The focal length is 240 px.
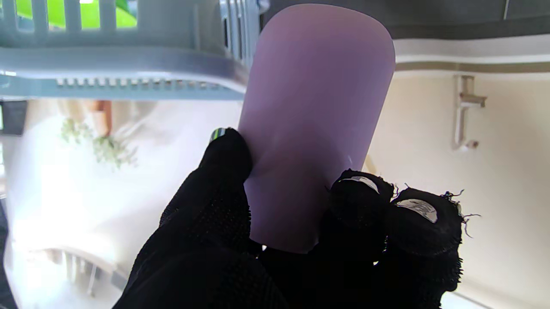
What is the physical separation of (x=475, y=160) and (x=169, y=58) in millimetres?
403

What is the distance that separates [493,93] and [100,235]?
1068 mm

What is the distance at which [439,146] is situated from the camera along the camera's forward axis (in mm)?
345

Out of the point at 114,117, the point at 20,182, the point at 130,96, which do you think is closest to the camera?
the point at 130,96

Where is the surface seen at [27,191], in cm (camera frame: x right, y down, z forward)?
(-91.1, 12.2, 87.9)

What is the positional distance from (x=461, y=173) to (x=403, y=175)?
0.073 meters

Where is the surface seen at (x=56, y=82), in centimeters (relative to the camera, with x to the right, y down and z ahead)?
(-36.7, -13.4, 40.4)

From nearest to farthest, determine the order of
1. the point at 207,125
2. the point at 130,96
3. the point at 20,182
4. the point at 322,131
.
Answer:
1. the point at 322,131
2. the point at 130,96
3. the point at 207,125
4. the point at 20,182

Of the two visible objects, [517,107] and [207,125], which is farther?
[207,125]

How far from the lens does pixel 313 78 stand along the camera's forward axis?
98mm

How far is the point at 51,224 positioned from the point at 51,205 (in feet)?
0.261

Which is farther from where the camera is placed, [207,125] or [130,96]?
[207,125]

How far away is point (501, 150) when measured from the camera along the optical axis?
314 mm

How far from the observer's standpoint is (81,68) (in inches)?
4.55

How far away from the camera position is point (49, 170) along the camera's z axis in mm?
834

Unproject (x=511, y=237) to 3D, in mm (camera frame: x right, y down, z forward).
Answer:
(327, 105, 309)

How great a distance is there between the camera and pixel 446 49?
33.7cm

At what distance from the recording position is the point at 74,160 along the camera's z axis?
80.0cm

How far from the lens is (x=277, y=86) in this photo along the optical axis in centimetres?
10.3

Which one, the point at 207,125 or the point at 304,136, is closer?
the point at 304,136

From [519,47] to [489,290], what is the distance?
33.7 cm

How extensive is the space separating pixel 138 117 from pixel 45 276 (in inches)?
33.53

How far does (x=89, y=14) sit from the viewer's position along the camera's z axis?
118 millimetres
